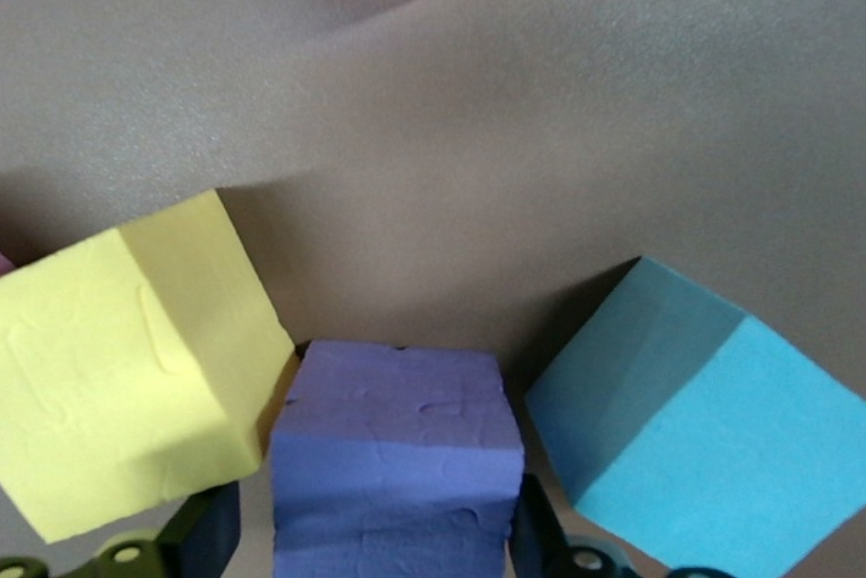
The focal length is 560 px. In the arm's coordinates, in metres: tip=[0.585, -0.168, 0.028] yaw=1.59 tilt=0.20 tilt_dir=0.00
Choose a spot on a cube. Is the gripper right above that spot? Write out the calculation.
Cube: at (697, 437)
Going straight down, the gripper lands at: (373, 509)
Error right in the image ≈ 0.078 m
Error up in the image ≈ 0.039 m
Image right, in the arm's axes = (cos(yaw), sin(yaw)) = (cos(1.59), sin(1.59)) = (-0.019, 1.000)
Image up, in the arm's axes = (-sin(yaw), cos(yaw)) = (-1.000, -0.019)
Move = error right × image right + error up × image up = 0.078 × (-0.019, 1.000) + 0.039 × (-1.000, -0.019) = (-0.040, 0.077) m
Goal = tip + move = (0.585, -0.168) + (-0.040, 0.077) = (0.545, -0.091) m
Length of the move = √((-0.040)² + 0.077²) = 0.087 m
Lined up (within 0.02 m)? 0.087 ≥ 0.02, so no
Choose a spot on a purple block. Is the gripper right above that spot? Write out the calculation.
Purple block: at (396, 450)
Going straight down, the gripper lands at: (373, 509)
Error right in the image ≈ 0.009 m
Error up in the image ≈ 0.036 m
Image right, in the arm's axes = (cos(yaw), sin(yaw)) = (cos(1.59), sin(1.59)) = (-0.019, 1.000)
Image up, in the arm's axes = (-sin(yaw), cos(yaw)) = (-1.000, -0.019)
Move = error right × image right + error up × image up = 0.009 × (-0.019, 1.000) + 0.036 × (-1.000, -0.019) = (-0.036, 0.008) m
Goal = tip + move = (0.585, -0.168) + (-0.036, 0.008) = (0.549, -0.160) m
Length of the move = √((-0.036)² + 0.008²) = 0.037 m
Lined up (within 0.02 m)? 0.037 ≥ 0.02, so no
